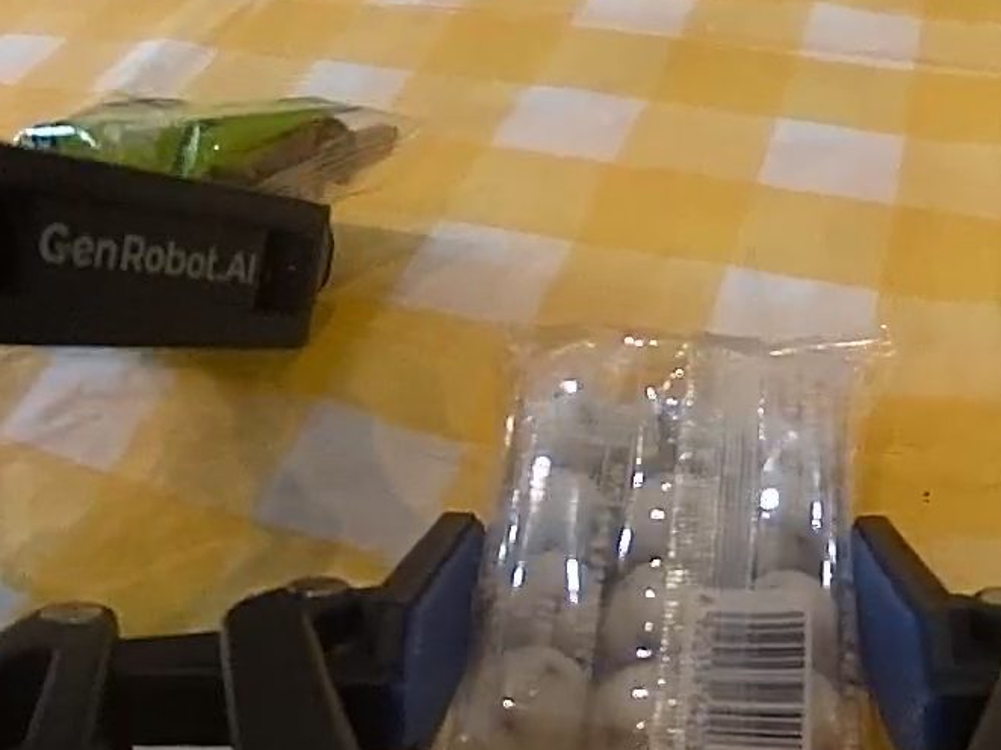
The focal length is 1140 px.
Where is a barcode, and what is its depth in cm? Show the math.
Position in the image: (747, 650)
Opposite edges: (681, 690), (809, 690)
Span in the image = 809 - 681 = 128 px
Physical span ≈ 1.4 cm
Depth = focal length · physical span / span in the image = 1140 · 1.4 / 128 = 12.5 cm
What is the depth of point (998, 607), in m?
0.096
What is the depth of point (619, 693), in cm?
12.2
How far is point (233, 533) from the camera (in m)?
0.173
